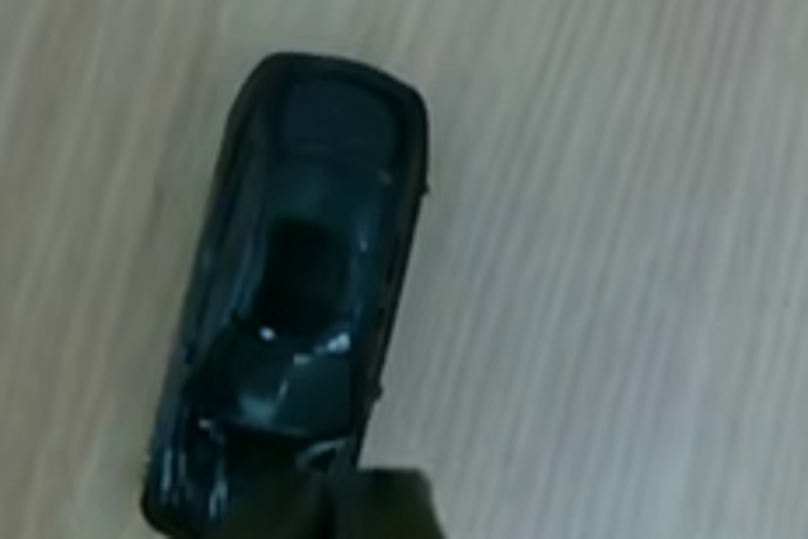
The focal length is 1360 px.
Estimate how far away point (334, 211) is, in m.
0.177
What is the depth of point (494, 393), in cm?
20.3
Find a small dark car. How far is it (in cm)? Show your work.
Position in the image: (323, 159)
Edge pixels: (192, 283), (389, 331)
Size in the image = sqrt((389 - 192)^2 + (331 - 283)^2) = 203 px
Actual size: about 2.6 cm
Depth = focal length * actual size / size in the image = 1360 * 2.6 / 203 = 17.4 cm
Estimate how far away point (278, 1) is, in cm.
19.9
